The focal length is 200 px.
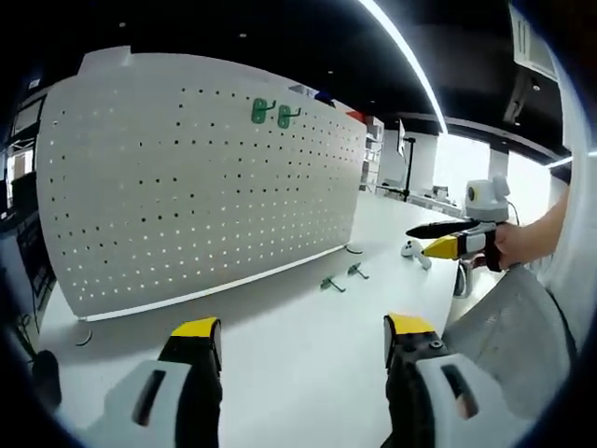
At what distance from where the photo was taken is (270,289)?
364mm

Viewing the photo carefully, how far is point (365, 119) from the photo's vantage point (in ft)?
13.667

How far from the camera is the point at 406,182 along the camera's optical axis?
2.015 meters

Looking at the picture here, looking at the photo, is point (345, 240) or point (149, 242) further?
point (345, 240)

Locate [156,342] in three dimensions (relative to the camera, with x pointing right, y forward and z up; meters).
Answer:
(-0.208, 0.190, -0.163)

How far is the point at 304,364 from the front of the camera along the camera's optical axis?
213 mm

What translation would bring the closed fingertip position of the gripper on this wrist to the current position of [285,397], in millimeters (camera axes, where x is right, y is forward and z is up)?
(-15, 39, -142)

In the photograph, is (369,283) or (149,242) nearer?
(149,242)

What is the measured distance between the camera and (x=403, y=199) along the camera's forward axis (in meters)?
2.250

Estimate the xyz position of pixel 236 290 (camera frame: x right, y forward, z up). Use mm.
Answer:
(-122, 347, -118)

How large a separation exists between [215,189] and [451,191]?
18.364ft

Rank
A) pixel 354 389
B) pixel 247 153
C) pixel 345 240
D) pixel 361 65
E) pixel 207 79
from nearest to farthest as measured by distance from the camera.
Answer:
pixel 354 389 → pixel 207 79 → pixel 247 153 → pixel 345 240 → pixel 361 65

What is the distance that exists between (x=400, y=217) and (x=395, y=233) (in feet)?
1.337

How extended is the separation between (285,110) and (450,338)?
51.2cm

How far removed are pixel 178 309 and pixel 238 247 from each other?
0.157m

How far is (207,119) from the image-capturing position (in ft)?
0.747

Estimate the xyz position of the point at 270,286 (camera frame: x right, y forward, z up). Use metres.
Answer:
(-0.061, 0.376, -0.114)

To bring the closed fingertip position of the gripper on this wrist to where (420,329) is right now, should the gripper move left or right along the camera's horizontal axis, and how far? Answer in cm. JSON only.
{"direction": "right", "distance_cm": 6.4}

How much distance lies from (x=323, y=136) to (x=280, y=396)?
0.456 m

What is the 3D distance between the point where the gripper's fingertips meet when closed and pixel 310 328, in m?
0.188

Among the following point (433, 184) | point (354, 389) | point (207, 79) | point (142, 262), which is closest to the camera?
point (354, 389)

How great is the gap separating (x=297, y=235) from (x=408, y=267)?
1.099 feet

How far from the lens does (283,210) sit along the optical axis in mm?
383

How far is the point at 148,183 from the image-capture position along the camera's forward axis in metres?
0.201

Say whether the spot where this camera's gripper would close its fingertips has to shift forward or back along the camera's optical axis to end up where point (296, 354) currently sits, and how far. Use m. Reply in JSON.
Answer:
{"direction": "forward", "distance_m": 0.104}

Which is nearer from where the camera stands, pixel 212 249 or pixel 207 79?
pixel 207 79

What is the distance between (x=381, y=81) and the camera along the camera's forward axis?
271.5 centimetres
